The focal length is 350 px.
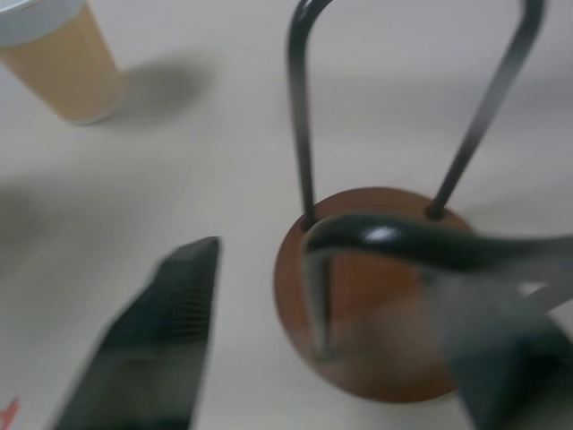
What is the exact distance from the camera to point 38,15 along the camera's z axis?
20.3 centimetres

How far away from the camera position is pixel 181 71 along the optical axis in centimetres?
30.0

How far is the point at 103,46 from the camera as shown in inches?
9.77

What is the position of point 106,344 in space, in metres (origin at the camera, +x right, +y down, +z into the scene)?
(-0.029, 0.021, 0.058)

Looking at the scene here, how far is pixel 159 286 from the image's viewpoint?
6.9cm

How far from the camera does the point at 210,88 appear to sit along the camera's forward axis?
287 mm

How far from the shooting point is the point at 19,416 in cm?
17.1

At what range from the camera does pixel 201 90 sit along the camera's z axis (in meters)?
0.286

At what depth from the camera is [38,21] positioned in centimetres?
20.5

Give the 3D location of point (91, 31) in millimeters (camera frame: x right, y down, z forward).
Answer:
(-127, -123, 234)

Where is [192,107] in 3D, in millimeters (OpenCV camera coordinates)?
(-70, -86, 278)

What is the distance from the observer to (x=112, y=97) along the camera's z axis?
0.265m
